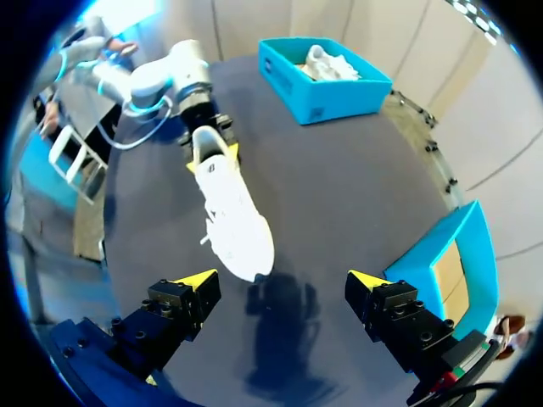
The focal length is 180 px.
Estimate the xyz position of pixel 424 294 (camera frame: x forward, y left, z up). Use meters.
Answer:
(0.209, -0.242, -0.148)

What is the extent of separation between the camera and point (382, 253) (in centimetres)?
33.9

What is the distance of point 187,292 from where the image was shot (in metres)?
0.068

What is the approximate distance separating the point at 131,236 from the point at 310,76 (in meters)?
0.749

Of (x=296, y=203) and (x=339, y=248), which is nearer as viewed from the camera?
(x=339, y=248)

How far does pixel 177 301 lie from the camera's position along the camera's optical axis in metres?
0.061

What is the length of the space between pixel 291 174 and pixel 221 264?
0.239 m

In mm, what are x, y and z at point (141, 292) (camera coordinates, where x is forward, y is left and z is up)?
(278, 327, -194)

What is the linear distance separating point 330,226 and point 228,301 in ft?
0.821

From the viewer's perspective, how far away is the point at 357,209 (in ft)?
1.215

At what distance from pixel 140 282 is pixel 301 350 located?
381 mm

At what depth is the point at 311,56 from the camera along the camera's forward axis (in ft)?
1.482

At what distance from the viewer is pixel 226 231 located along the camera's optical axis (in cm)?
25.6

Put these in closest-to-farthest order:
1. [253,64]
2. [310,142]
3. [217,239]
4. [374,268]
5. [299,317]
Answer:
[217,239], [299,317], [374,268], [310,142], [253,64]

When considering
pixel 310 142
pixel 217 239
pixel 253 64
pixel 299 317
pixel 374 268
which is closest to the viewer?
pixel 217 239

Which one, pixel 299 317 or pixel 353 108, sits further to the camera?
pixel 353 108

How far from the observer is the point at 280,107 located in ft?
1.520

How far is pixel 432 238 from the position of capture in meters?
0.296

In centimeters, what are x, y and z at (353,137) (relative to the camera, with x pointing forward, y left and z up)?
(43.8, -19.1, 19.4)

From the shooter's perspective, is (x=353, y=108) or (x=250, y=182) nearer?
(x=250, y=182)

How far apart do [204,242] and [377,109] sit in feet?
2.069

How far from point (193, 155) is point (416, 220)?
21.68 inches

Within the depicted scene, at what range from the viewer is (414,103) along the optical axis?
169.2 centimetres
